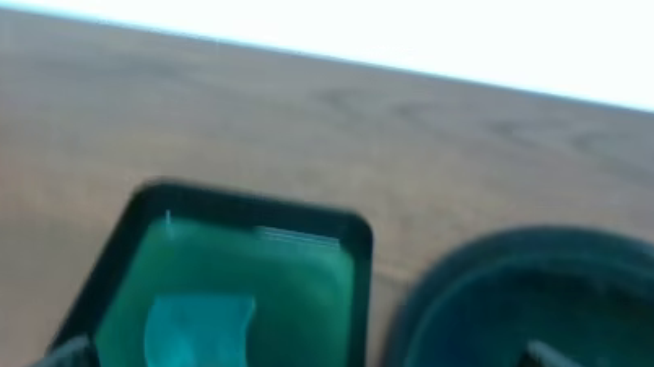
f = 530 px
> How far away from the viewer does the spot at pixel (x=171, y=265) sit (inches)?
16 inches
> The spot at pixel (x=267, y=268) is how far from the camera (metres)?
0.40 metres
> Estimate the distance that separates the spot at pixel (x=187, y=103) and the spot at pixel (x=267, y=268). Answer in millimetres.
239 millimetres
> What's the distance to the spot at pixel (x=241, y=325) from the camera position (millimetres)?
336 millimetres
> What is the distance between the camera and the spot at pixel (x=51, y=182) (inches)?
18 inches
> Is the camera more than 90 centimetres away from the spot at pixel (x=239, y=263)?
no
